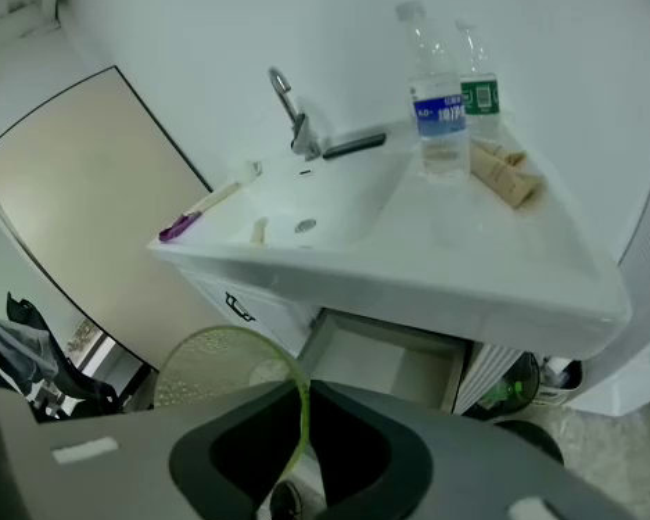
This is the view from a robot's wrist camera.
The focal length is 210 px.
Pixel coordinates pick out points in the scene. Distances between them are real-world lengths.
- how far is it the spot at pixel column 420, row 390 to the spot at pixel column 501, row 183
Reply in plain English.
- Between the spot at pixel column 420, row 390 and the spot at pixel column 501, row 183, the distance is 12.0 inches.
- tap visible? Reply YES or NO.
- YES.
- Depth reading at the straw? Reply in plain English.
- I don't see any straw in this image.
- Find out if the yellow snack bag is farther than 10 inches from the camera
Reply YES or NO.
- There isn't a yellow snack bag in this view.
